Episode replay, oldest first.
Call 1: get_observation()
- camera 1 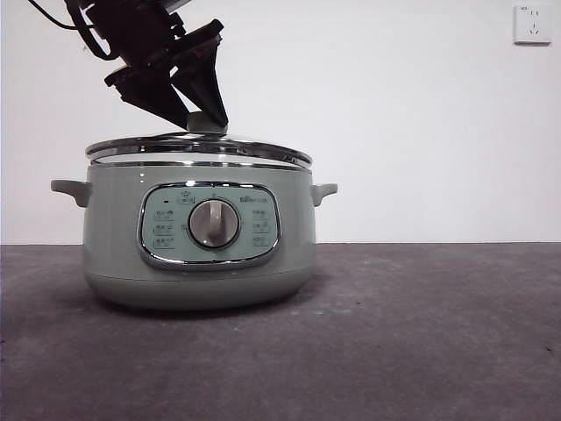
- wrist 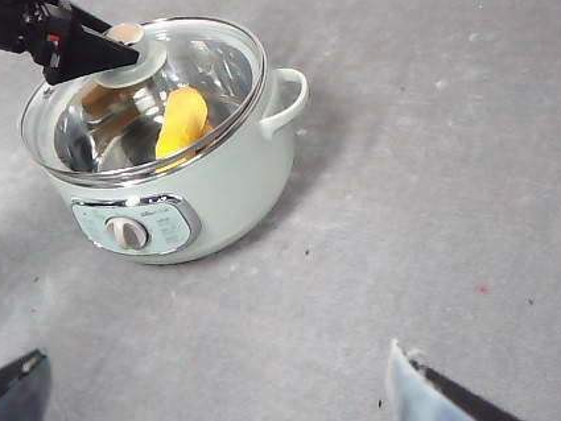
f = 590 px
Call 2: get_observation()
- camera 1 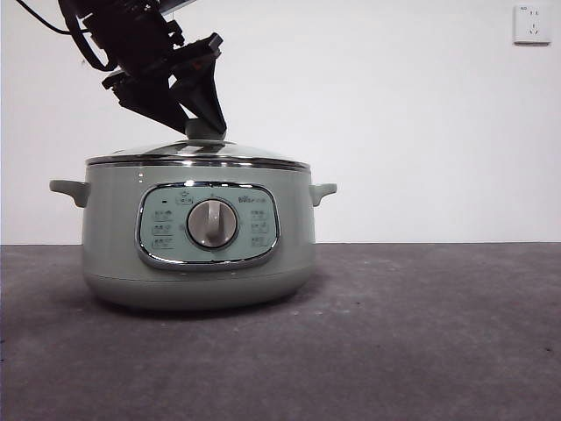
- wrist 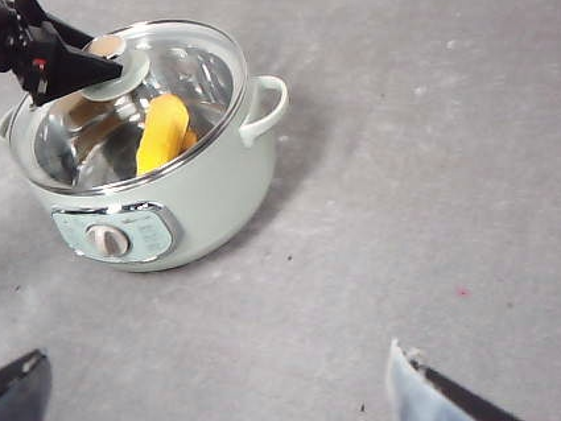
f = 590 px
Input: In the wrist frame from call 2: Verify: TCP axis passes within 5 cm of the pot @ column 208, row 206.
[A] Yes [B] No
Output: [B] No
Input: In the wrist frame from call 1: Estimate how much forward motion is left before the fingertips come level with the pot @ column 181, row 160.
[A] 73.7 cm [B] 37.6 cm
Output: [B] 37.6 cm
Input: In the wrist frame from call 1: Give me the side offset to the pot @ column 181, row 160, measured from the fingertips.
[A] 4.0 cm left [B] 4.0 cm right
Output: [A] 4.0 cm left
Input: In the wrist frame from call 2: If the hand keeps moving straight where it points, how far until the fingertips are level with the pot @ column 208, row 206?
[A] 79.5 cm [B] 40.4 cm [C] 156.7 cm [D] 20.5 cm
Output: [B] 40.4 cm
